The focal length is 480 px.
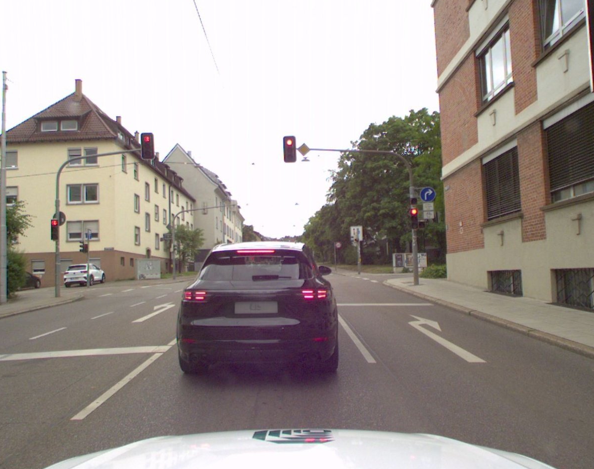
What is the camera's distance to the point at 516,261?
546 inches

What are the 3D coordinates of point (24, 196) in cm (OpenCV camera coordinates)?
(-2148, -291, 3733)

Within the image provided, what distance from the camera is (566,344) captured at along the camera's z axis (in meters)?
7.43

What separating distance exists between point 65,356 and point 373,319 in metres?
6.39

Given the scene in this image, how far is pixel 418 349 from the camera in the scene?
7.25 meters

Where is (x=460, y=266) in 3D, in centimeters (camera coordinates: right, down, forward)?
(612, 122, 1841)

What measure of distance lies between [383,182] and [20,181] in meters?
29.7

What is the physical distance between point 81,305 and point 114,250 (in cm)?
2148

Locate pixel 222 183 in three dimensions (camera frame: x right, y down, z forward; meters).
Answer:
(-12.05, -7.98, 76.16)

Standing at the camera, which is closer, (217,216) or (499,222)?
(499,222)

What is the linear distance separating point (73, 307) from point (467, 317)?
41.5 feet

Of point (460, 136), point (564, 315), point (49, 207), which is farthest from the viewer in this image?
point (49, 207)

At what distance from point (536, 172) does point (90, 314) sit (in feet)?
41.7

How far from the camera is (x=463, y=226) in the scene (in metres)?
18.1

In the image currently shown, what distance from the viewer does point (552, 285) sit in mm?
12006

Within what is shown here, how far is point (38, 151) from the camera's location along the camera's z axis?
3762 centimetres

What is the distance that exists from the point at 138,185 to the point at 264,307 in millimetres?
41021

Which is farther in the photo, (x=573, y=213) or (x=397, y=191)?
(x=397, y=191)

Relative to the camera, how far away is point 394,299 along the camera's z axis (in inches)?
592

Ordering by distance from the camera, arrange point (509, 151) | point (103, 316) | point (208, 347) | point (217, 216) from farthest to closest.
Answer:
point (217, 216) > point (509, 151) > point (103, 316) > point (208, 347)

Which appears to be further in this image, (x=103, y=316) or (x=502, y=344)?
(x=103, y=316)

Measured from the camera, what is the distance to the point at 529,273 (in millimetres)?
13110

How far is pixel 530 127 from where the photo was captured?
13.0m
